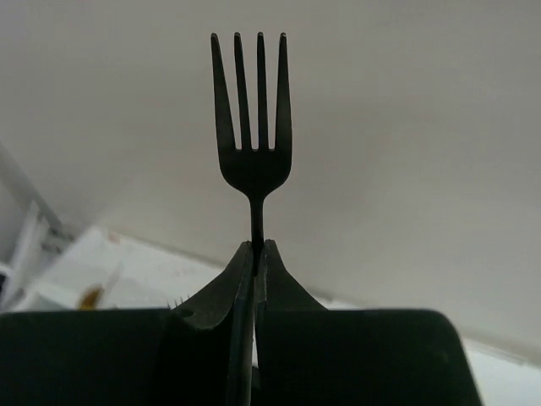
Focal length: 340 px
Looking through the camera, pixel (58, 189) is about 536mm away.
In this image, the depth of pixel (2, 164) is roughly 567mm.
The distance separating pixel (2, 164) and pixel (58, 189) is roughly 129mm.
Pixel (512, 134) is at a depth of 218mm.
